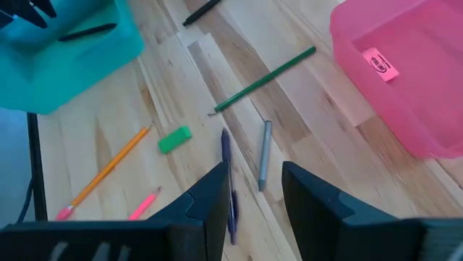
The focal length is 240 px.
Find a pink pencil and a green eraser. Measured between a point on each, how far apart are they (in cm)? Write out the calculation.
Pink pencil: at (150, 199), depth: about 32.0 cm
Green eraser: at (181, 135), depth: about 33.5 cm
Difference across the image: about 9.6 cm
Depth difference = 33.5 - 32.0 = 1.5 cm
Total distance = sqrt(difference across the image^2 + depth difference^2) = sqrt(9.6^2 + 1.5^2) = 9.7 cm
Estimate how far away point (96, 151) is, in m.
0.379
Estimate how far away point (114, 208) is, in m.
0.333
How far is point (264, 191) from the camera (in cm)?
28.2
